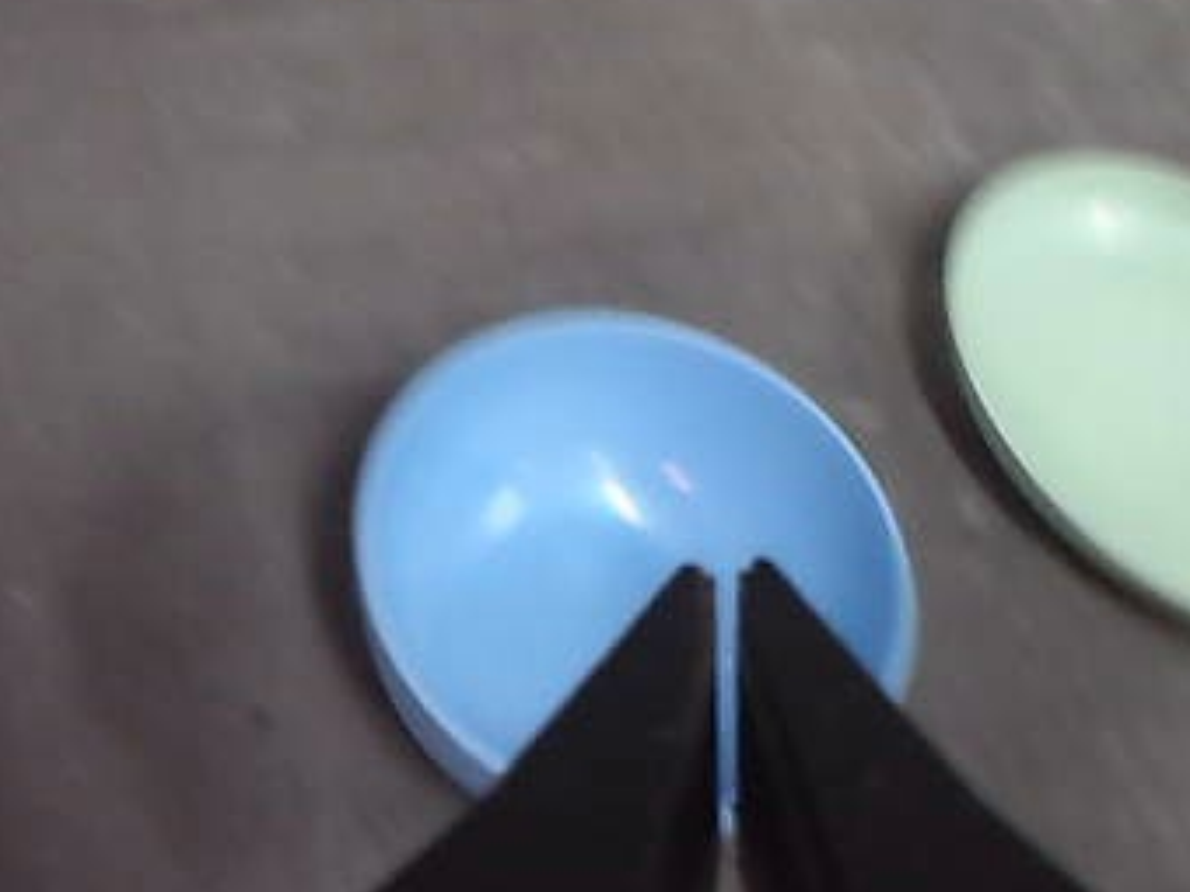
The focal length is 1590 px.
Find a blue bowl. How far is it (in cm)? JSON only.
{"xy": [575, 456], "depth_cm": 42.3}
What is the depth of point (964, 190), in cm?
59.3
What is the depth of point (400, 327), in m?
0.458
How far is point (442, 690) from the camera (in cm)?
36.9
